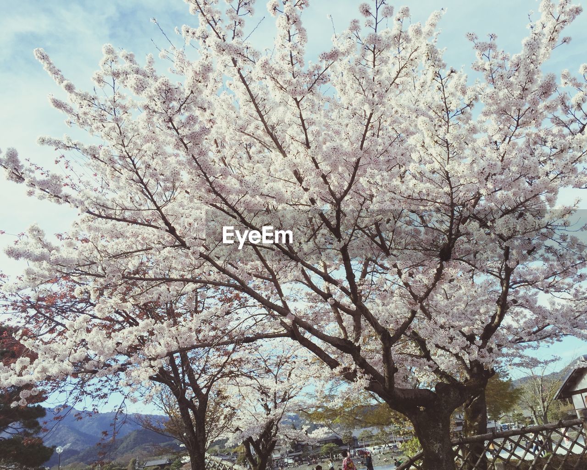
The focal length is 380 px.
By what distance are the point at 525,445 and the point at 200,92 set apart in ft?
30.9

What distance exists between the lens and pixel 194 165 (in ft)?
14.7

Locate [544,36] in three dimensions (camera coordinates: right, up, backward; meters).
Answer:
(3.34, 2.64, -5.05)

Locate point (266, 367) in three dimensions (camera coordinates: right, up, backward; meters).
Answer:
(-0.68, -3.34, -9.57)

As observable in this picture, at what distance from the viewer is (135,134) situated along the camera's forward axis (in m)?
4.58

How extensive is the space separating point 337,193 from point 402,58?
6.67 feet

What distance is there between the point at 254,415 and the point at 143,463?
5792 centimetres

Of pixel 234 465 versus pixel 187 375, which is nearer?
pixel 187 375

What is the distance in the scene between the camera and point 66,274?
204 inches

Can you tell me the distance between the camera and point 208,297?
9.04 m

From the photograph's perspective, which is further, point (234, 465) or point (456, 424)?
point (456, 424)

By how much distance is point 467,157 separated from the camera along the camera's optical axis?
570cm

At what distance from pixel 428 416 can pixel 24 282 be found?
271 inches

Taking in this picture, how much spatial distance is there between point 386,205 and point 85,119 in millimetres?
4040

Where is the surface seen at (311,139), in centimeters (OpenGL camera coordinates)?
(26, 137, -542)

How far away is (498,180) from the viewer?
5102 millimetres

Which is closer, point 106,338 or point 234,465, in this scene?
point 106,338

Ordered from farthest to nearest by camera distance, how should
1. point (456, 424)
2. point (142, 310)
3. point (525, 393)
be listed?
point (525, 393) > point (456, 424) > point (142, 310)

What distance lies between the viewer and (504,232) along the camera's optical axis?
5773 mm

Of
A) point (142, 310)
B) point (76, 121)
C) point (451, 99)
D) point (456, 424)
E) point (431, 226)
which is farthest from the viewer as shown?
point (456, 424)

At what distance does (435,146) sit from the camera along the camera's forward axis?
5168mm

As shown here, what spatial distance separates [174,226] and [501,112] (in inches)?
196

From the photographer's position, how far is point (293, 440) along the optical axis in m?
17.3
